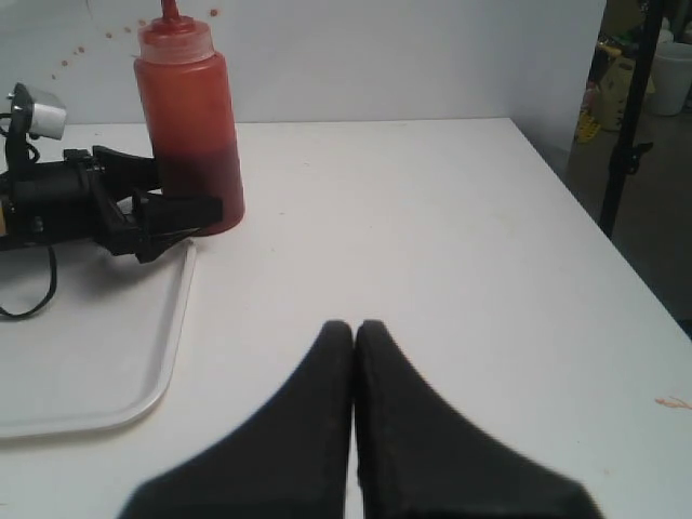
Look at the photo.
<question>What would the camera-frame (x right, y down, z forward) coordinates of the bottle be, in cm, if you shifted the origin to the gripper's fingertips?</question>
<answer>(-12.9, -16.2, 29.6)</answer>
